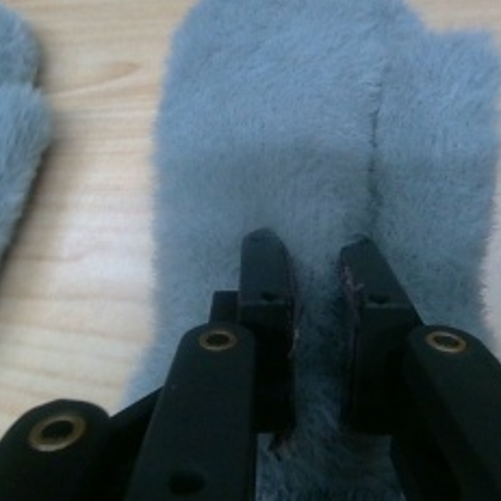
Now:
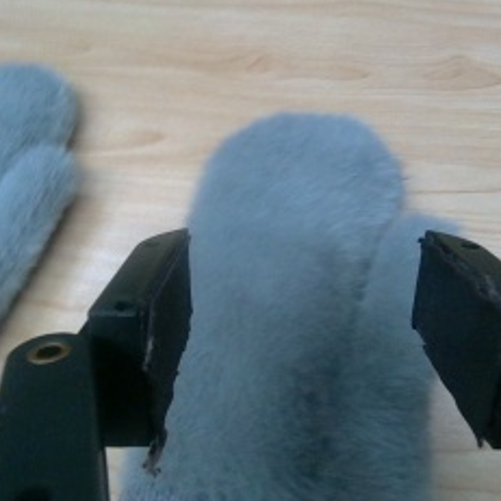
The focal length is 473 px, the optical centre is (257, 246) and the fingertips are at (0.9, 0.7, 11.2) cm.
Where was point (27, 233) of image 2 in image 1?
[5, 181]
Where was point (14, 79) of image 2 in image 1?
out of view
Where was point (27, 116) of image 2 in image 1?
out of view
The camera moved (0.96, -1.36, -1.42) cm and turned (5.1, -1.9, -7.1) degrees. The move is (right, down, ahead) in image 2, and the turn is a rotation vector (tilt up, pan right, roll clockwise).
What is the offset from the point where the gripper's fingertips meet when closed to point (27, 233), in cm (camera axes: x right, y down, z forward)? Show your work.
In image 1: (5, 181)
Lens distortion: small
With the camera's turn undone = (5, 181) rotated by (-5.1, 1.9, 7.1) degrees = (34, 195)
Parallax in y = 195 − 233 = -38 px
Pixels from centre = 195 − 246 = -51 px
Depth = (focal length × move down − pixels from centre × move ahead) ÷ parallax = (473 × (-1.36) − (-51) × (-1.42)) ÷ (-38) = (-643.28 − 72.42) ÷ (-38) = -715.7 ÷ (-38) = 18.8 cm
Right of the camera = (x − centre x) × depth ÷ focal length = (27 − 257) × 18.8 ÷ 473 = -9.1 cm
Down from the camera = (y − centre y) × depth ÷ focal length = (233 − 246) × 18.8 ÷ 473 = -0.5 cm
From the fingertips = (right, down, depth) − fingertips = (-9.1, -0.5, 18.8) − (0.9, 0.7, 11.2) = (-10.0, -1.2, 7.6) cm
Between the fingers? no
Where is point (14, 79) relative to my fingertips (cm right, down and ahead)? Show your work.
In image 1: out of view, so can't triangulate
Estimated depth ≈ 23.3 cm
Right of the camera = (x − centre x) × depth ÷ focal length = (14 − 257) × 23.3 ÷ 473 = -12.0 cm
Down from the camera = (y − centre y) × depth ÷ focal length = (79 − 246) × 23.3 ÷ 473 = -8.2 cm
From the fingertips = (right, down, depth) − fingertips = (-12.0, -8.2, 23.3) − (0.9, 0.7, 11.2) = (-12.9, -8.9, 12.1) cm
Between the fingers? no
